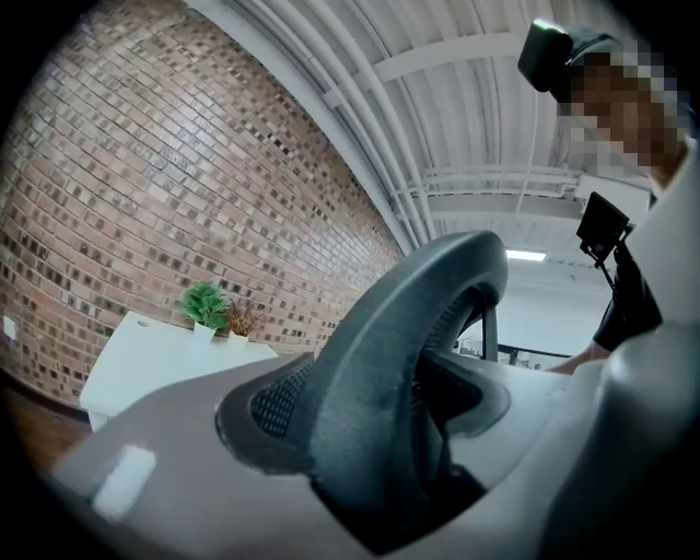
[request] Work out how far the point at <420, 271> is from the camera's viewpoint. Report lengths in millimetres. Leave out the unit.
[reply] 67
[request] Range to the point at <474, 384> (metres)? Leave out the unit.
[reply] 0.047
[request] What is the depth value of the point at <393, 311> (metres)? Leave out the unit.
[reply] 0.064
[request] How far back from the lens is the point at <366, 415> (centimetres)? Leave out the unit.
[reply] 6.2
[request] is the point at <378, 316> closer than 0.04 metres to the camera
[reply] No.
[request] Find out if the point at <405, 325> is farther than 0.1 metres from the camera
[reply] No.
